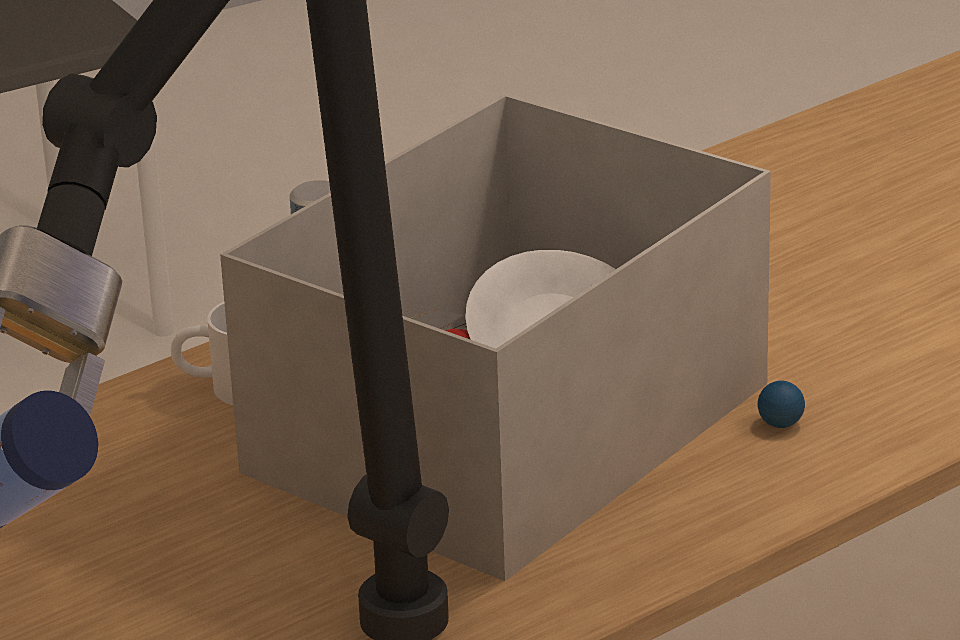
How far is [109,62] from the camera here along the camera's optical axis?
79.85 inches

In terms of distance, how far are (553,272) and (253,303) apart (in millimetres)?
337

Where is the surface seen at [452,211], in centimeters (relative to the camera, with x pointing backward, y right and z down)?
(-270.6, -2.6, -10.2)

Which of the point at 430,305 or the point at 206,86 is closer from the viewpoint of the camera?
the point at 430,305

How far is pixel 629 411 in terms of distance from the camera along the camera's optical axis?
2.482 meters

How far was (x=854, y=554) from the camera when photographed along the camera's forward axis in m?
3.544

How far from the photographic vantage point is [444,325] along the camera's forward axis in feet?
8.633

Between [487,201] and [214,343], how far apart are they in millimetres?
303

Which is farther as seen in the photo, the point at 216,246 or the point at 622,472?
the point at 216,246

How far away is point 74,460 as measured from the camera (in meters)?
1.837

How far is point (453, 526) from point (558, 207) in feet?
1.456

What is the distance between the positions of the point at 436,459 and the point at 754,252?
0.385 m

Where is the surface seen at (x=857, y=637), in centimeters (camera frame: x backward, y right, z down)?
(-339.0, 44.6, 37.5)

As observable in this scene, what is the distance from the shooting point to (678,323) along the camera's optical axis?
8.225ft

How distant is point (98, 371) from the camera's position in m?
1.952

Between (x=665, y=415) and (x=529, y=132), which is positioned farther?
(x=529, y=132)

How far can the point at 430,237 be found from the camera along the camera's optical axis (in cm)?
268.9
